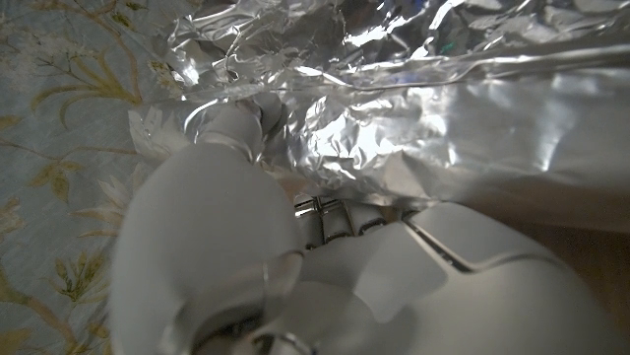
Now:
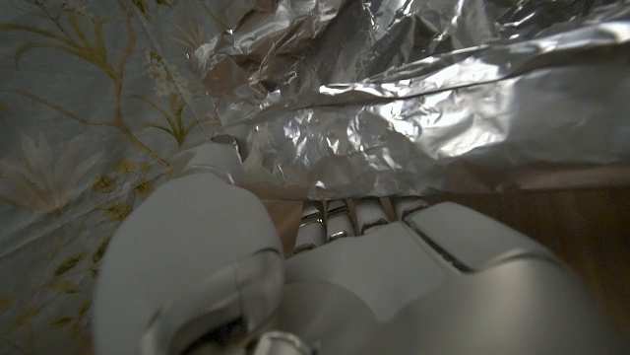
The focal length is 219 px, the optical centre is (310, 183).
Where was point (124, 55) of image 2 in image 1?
[133, 78]
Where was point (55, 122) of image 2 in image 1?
[115, 162]
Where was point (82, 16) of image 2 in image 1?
[85, 56]
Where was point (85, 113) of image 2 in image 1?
[131, 145]
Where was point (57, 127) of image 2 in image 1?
[119, 166]
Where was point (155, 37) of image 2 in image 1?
[148, 47]
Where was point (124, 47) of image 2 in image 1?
[130, 70]
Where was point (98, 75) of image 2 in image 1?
[124, 106]
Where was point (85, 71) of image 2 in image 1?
[113, 108]
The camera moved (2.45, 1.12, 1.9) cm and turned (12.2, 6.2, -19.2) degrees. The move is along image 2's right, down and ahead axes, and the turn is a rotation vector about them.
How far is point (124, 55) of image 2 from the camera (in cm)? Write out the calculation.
In image 1: (133, 78)
Lens distortion: small, but non-square pixels can throw off triangulation
Estimated depth ~ 38.3 cm
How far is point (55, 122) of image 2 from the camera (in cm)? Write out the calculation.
In image 1: (115, 162)
Lens distortion: small
Without the rotation = (115, 162) rotated by (-12.2, -6.2, 19.2) degrees = (87, 136)
Parallax in x = 87 - 55 = 32 px
Pixels from centre = 87 - 310 = -223 px
Depth = (focal length * move right - pixels from centre * move ahead) / parallax = (219 * 2.45 - (-223) * 1.9) / 32 = (536.55 - (-423.7)) / 32 = 960.25 / 32 = 30.0 cm
